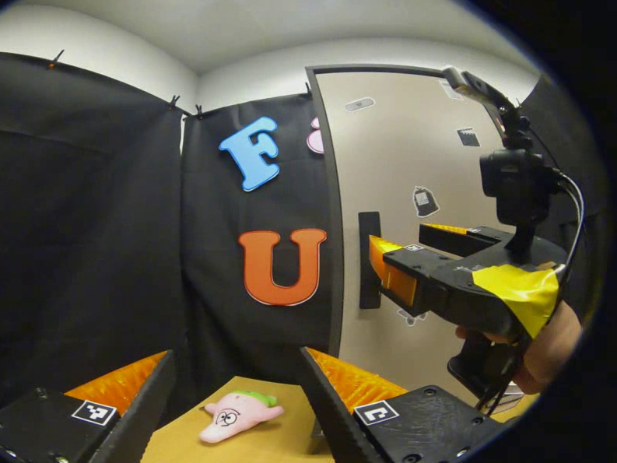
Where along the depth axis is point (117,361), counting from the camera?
About 520 millimetres.
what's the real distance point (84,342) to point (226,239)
Looks like 661 millimetres.
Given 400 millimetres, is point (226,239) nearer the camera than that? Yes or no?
no
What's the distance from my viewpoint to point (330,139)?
Maybe 388 millimetres.
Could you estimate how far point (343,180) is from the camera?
I'd say 378 millimetres.
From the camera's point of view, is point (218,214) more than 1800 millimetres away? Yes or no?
no
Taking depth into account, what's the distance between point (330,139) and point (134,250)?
The distance is about 717 millimetres.
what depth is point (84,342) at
About 434 millimetres.
